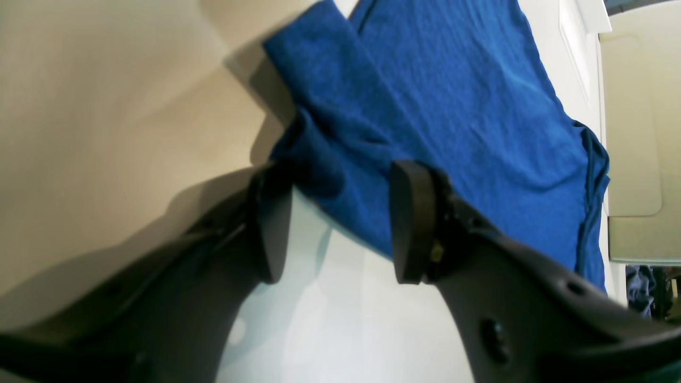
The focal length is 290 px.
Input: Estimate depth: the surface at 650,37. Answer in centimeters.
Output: Its depth is about 79 centimeters.
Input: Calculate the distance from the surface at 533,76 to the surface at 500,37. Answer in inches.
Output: approx 4 inches
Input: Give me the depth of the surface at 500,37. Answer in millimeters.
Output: Roughly 307 millimeters from the viewpoint.
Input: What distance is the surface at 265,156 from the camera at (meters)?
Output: The camera is 0.13 meters from the surface at 265,156.
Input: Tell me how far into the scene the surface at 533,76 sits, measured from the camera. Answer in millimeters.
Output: That's 367 millimeters.
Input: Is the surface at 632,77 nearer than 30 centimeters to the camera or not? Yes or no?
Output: No
